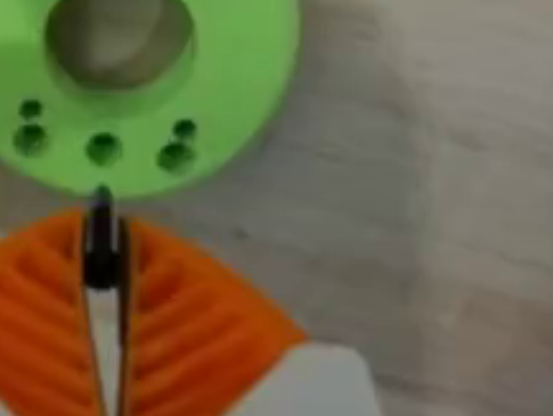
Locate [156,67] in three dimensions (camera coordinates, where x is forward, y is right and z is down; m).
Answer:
(0.248, -0.032, -0.038)

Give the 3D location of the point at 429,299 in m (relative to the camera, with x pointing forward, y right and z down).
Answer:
(0.312, 0.047, 0.029)

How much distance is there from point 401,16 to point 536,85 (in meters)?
0.046

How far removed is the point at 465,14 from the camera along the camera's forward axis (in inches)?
10.31

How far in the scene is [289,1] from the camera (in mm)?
228

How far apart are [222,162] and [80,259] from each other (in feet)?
0.253

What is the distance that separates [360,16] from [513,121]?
0.190 ft

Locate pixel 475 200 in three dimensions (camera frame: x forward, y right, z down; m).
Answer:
(0.295, 0.058, -0.002)

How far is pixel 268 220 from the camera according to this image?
0.285m

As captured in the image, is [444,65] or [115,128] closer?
[115,128]

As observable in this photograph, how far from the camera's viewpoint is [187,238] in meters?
0.283

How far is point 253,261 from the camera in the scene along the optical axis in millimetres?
292

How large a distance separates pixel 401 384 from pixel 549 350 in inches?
1.93

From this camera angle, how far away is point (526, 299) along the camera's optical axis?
1.047 feet

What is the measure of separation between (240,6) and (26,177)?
8.2 centimetres

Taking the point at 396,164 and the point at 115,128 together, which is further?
the point at 396,164

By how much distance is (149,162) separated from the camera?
24.3 cm

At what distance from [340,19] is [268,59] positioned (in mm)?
30

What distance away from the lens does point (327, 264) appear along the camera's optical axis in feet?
0.976

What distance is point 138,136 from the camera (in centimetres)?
23.9
